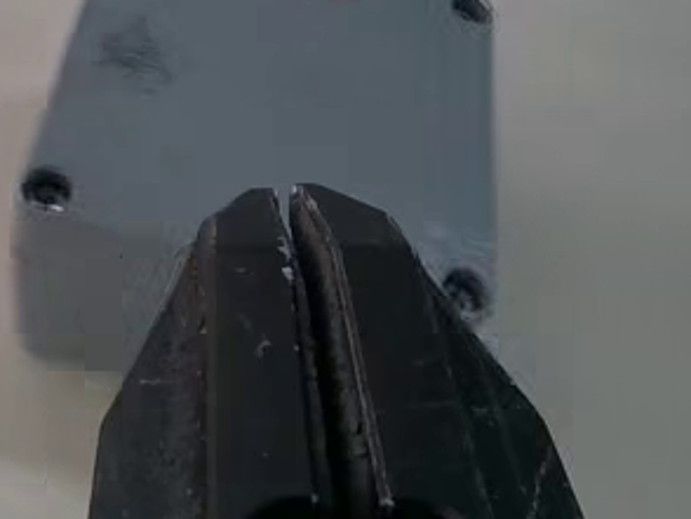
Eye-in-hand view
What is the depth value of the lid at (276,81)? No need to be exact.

16 cm.

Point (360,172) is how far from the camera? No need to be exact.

15 cm.

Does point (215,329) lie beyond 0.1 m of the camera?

Nope.

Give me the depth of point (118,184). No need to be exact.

14 cm.

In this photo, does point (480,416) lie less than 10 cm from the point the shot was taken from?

Yep.

